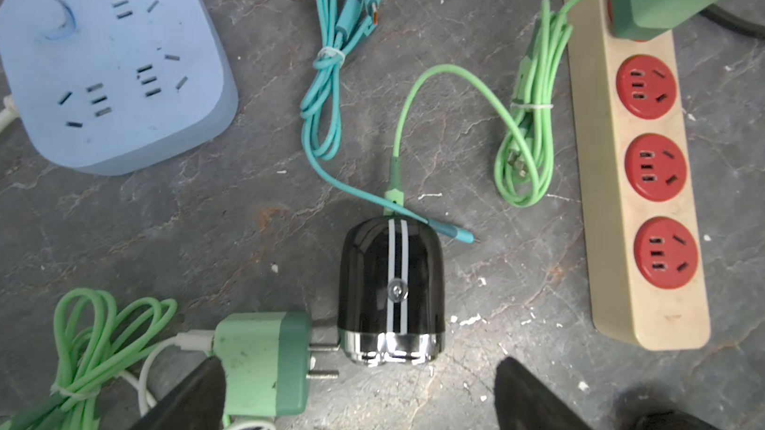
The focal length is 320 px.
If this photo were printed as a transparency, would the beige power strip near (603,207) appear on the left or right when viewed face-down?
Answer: Left
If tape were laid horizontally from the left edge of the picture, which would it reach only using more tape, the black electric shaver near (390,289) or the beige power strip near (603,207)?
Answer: The beige power strip
